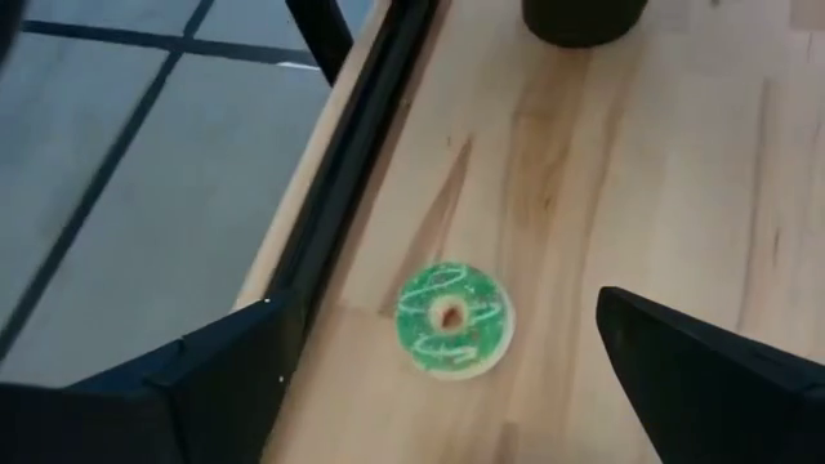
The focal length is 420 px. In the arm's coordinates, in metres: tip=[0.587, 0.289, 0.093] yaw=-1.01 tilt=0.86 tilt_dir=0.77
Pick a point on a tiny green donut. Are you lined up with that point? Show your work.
Tiny green donut: pixel (453, 320)
Going straight down, the gripper lands at: (477, 350)
Offset right in the picture ≈ -0.008 m
Offset up in the picture ≈ 0.011 m
Picture right, in the arm's axes = (cos(yaw), sin(yaw)) = (cos(-1.01), sin(-1.01)) = (0.532, -0.847)
Picture up, in the arm's axes = (-sin(yaw), cos(yaw)) = (0.847, 0.532)
Move = offset right × picture right + offset up × picture up = -0.008 × (0.532, -0.847) + 0.011 × (0.847, 0.532) = (0.005, 0.013) m
Goal = tip + move = (0.587, 0.289) + (0.005, 0.013) = (0.592, 0.302) m
Distance to move = √(0.005² + 0.013²) = 0.014 m
Lined up (within 0.02 m)? 0.014 < 0.02, so yes
